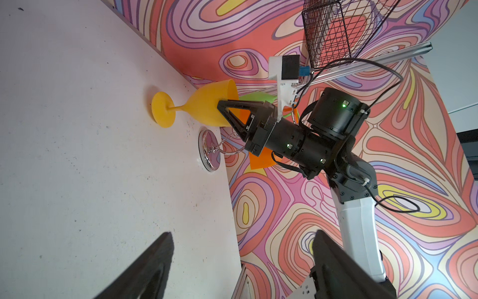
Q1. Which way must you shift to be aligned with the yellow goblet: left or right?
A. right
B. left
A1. B. left

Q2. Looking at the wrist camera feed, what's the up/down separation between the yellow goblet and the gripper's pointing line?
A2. Up 0.9 cm.

